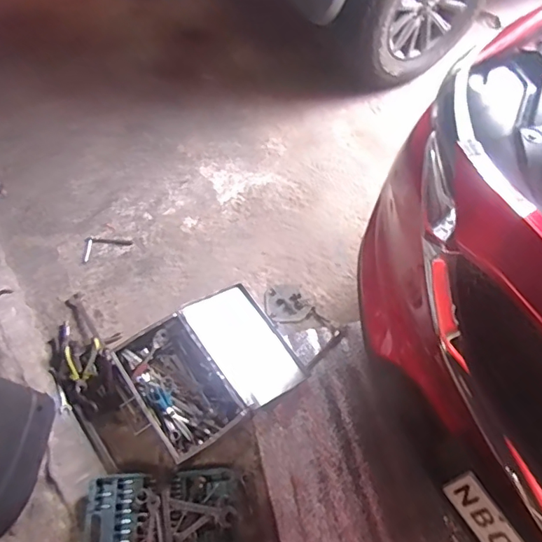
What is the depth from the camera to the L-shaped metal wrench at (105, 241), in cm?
174.5
